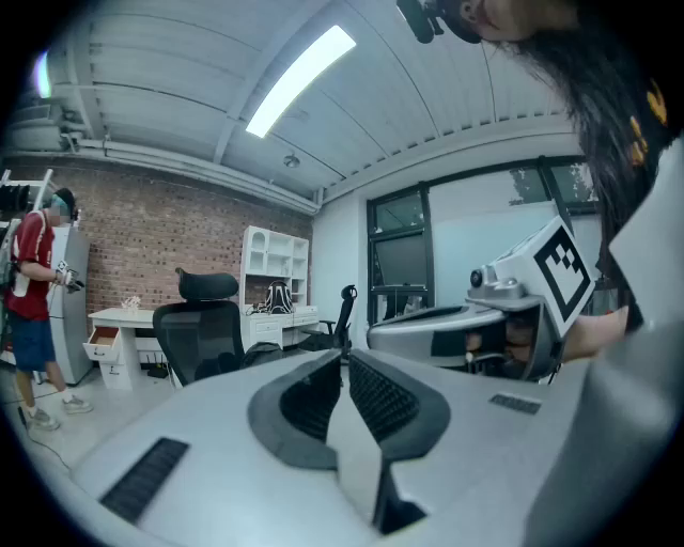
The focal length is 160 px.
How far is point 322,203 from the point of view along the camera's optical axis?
2700 millimetres

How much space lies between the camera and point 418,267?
198.4 centimetres

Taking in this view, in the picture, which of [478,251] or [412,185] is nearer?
[478,251]

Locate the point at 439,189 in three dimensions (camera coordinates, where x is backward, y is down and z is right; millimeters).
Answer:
(-1815, -1104, 1287)

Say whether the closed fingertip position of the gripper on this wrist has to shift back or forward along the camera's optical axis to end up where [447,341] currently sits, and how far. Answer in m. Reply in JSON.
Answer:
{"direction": "back", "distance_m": 0.019}

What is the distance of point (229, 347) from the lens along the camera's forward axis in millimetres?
739

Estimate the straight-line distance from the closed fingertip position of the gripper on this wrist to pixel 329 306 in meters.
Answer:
2.512

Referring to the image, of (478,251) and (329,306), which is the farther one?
(329,306)

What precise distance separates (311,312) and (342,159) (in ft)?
7.130

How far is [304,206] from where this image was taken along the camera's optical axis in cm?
254.5

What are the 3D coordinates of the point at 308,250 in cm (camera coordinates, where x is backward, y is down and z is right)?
(-288.6, -40.2, -62.8)

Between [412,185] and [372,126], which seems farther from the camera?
[412,185]

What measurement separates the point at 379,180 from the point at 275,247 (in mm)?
1823

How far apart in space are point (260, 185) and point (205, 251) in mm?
1157

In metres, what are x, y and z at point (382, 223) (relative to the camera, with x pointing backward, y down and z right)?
(-2.415, -0.761, 0.612)

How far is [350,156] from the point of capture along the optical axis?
1.903m

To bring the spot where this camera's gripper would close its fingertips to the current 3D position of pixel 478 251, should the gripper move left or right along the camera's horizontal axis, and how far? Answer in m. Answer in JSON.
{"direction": "right", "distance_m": 1.530}

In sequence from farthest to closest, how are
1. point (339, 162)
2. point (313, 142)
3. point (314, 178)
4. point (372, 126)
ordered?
1. point (314, 178)
2. point (339, 162)
3. point (313, 142)
4. point (372, 126)

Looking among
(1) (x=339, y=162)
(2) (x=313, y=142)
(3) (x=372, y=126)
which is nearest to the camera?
(3) (x=372, y=126)

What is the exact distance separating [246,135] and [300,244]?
1732mm

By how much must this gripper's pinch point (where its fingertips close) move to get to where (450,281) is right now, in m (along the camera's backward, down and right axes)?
(-1.591, 0.053, 1.265)

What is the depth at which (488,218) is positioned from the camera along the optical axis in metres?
1.428

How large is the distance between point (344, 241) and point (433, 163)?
5.358ft

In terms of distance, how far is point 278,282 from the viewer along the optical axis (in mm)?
2006

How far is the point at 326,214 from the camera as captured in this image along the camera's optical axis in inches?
110.05

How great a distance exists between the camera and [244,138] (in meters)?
1.439

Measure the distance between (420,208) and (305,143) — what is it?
5.688 feet
